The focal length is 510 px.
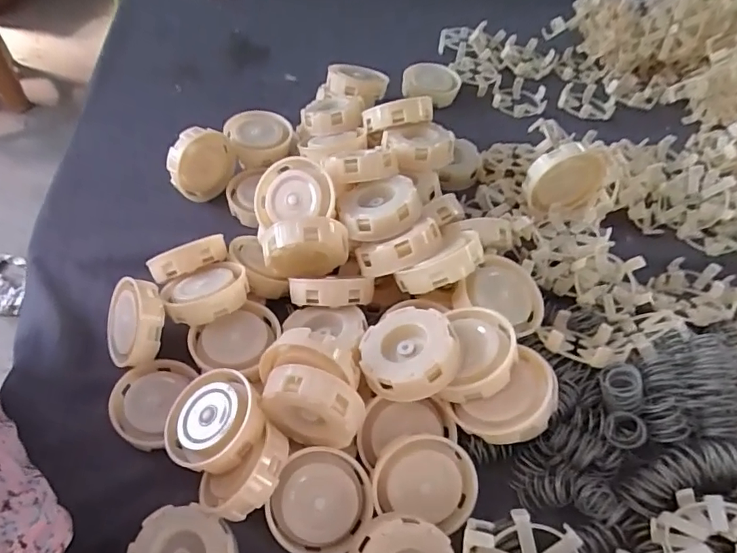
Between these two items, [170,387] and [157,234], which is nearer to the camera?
[170,387]

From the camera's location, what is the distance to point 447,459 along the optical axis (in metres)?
0.328

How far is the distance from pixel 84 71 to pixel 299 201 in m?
1.879

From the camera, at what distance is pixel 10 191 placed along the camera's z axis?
1.407 m

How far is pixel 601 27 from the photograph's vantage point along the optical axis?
2.365 feet

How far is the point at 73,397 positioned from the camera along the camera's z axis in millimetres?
359

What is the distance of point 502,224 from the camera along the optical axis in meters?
0.452

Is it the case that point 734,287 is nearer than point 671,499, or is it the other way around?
point 671,499

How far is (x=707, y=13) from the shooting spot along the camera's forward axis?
0.686m

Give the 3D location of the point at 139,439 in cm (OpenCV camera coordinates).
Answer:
(-16.0, 11.4, 32.8)

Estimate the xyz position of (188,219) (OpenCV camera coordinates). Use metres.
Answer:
(-0.170, -0.052, 0.468)

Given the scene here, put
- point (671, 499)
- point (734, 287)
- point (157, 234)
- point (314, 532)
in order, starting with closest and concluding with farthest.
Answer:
1. point (314, 532)
2. point (671, 499)
3. point (157, 234)
4. point (734, 287)

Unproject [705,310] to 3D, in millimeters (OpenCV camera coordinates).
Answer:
(285, 33, 483)

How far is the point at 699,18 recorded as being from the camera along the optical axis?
0.690 metres

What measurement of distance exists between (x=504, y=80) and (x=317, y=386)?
0.544 meters

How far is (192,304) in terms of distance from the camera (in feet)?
1.181

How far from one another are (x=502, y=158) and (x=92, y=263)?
0.426 metres

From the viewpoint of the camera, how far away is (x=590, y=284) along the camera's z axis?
1.524 feet

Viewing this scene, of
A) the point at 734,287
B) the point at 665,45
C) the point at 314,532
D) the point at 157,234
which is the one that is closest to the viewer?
the point at 314,532

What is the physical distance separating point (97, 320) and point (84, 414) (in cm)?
8.0

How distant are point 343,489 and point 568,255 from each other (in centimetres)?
30.4

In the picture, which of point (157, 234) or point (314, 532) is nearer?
point (314, 532)

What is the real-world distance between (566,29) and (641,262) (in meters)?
0.411
